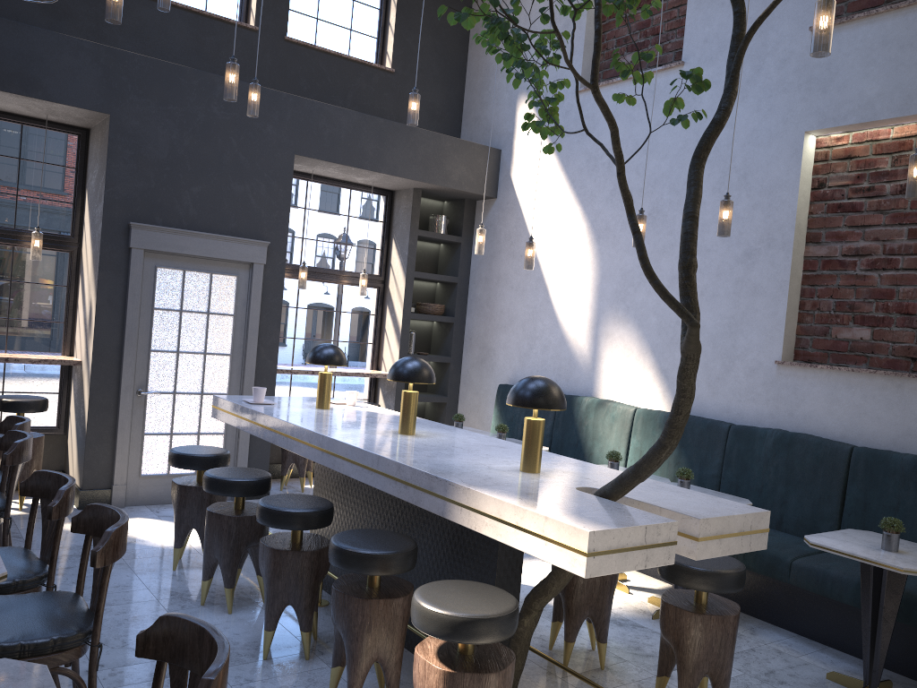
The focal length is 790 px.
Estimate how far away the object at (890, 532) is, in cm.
387.5
